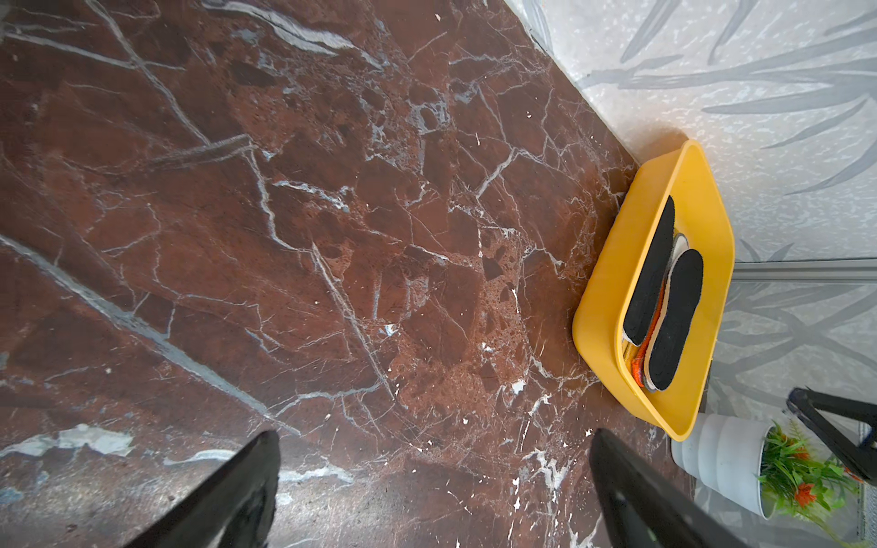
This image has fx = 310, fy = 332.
With respect to the gripper tips, the lateral displacement of the mid-floor black insole at x=647, y=292 is 29 cm to the right.
Only counting the approach direction, the yellow box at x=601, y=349 is forward of the fingertip plane by 21 cm.
Centering the tool tip on the yellow box calls for a sideways translation of 19 cm to the right.
